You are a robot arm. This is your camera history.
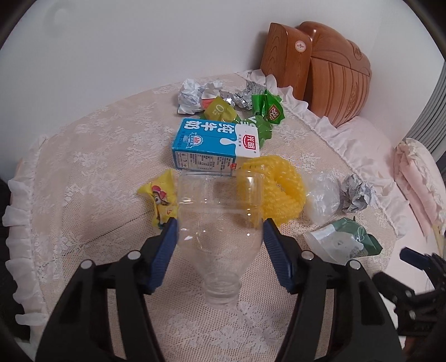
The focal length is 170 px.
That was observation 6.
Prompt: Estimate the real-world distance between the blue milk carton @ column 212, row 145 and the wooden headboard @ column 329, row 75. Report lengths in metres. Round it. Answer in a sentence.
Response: The distance of the blue milk carton @ column 212, row 145 from the wooden headboard @ column 329, row 75 is about 0.63 meters.

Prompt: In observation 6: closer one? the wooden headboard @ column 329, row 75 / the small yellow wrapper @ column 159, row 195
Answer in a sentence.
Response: Of the wooden headboard @ column 329, row 75 and the small yellow wrapper @ column 159, row 195, the lower depth value goes to the small yellow wrapper.

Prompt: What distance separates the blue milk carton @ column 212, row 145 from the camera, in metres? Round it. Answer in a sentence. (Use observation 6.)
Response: The estimated depth of the blue milk carton @ column 212, row 145 from the camera is 0.20 meters.

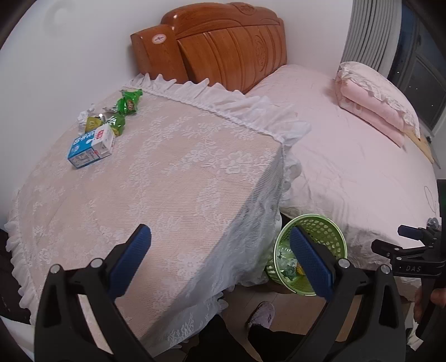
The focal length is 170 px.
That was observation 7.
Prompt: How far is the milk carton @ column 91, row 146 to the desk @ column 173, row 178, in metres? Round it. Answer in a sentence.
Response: The 3D distance between the milk carton @ column 91, row 146 and the desk @ column 173, row 178 comes to 0.19 meters.

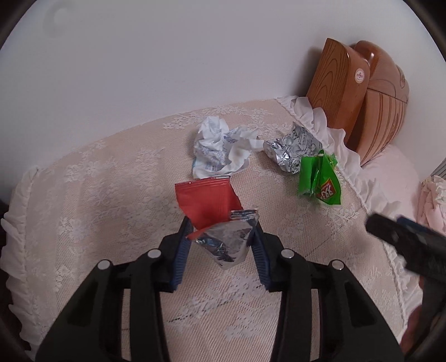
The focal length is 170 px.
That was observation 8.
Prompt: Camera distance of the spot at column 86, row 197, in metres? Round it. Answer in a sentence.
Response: Seen from the camera, the spot at column 86, row 197 lies at a depth of 0.19 meters.

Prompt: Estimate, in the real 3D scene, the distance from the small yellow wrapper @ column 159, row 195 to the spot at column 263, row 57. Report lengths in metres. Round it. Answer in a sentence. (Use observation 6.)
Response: As the crow flies, the small yellow wrapper @ column 159, row 195 to the spot at column 263, row 57 is 0.48 meters.

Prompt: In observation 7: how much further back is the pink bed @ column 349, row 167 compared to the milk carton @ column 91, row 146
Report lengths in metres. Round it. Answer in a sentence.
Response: Along the optical axis, the pink bed @ column 349, row 167 is offset behind the milk carton @ column 91, row 146 by 0.37 meters.

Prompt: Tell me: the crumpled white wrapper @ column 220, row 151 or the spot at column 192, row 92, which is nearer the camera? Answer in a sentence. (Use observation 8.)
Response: From the camera's viewpoint, the closer of the crumpled white wrapper @ column 220, row 151 and the spot at column 192, row 92 is the crumpled white wrapper @ column 220, row 151.

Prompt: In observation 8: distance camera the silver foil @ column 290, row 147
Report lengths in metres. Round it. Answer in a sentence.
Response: Seen from the camera, the silver foil @ column 290, row 147 lies at a depth of 0.26 meters.

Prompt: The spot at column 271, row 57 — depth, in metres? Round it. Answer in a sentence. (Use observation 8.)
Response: Looking through the camera, the spot at column 271, row 57 is about 0.25 meters away.

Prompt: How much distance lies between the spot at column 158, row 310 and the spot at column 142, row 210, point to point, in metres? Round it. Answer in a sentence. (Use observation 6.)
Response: Going straight from the spot at column 158, row 310 to the spot at column 142, row 210 covers 0.12 meters.

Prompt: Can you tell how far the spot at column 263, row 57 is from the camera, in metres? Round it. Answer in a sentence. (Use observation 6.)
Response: The spot at column 263, row 57 lies at roughly 0.40 meters from the camera.

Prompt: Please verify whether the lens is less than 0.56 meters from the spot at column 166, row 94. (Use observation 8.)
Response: Yep.

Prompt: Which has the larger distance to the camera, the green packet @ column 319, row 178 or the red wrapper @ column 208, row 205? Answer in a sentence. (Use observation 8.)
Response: Ranking the green packet @ column 319, row 178 and the red wrapper @ column 208, row 205 by depth, the farther comes out as the green packet.

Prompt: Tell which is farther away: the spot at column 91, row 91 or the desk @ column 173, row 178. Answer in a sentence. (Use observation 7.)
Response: Looking at the spot at column 91, row 91 and the desk @ column 173, row 178, the one further back is the spot at column 91, row 91.

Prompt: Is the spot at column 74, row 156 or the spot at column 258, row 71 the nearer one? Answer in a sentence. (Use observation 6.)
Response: Of the spot at column 74, row 156 and the spot at column 258, row 71, the shallower in depth is the spot at column 74, row 156.

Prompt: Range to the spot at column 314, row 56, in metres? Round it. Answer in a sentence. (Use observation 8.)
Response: From where the picture was taken, the spot at column 314, row 56 is about 0.27 meters away.

